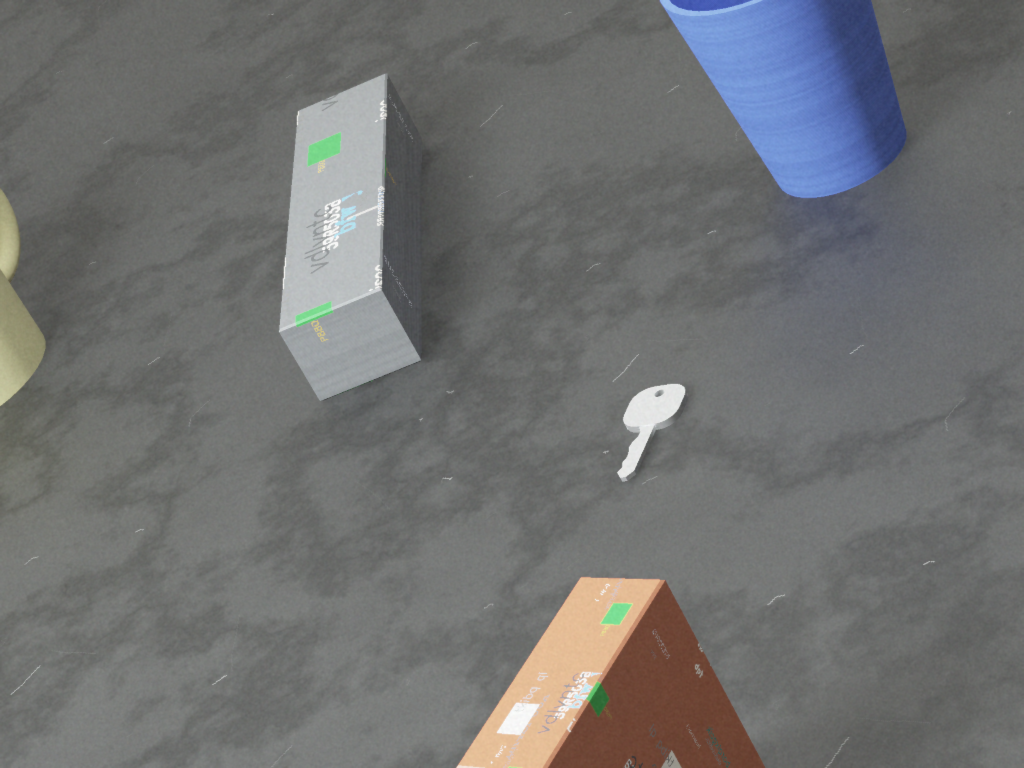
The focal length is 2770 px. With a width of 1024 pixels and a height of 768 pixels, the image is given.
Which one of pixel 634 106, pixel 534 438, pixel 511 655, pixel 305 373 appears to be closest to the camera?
pixel 511 655

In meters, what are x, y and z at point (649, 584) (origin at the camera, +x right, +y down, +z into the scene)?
(0.037, 0.054, 0.748)

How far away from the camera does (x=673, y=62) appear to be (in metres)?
1.188

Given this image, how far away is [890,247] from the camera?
99.6 centimetres

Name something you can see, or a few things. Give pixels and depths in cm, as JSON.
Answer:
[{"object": "box", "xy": [354, 240], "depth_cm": 110.0}]

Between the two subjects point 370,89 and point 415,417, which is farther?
point 370,89

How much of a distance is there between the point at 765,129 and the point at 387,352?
0.170 metres

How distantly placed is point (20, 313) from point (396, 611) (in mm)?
342

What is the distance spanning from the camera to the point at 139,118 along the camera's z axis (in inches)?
54.99

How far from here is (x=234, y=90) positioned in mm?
1372

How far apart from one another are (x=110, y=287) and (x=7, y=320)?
0.062 meters

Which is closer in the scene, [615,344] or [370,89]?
[615,344]

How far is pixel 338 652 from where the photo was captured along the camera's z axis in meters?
0.943

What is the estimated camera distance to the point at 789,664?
2.738 feet

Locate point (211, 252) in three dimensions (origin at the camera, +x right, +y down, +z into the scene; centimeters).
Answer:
(-13.4, -5.9, 123.6)

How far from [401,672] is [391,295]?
200 mm

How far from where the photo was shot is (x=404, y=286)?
1.096 m

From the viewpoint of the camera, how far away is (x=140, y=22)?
1.504m
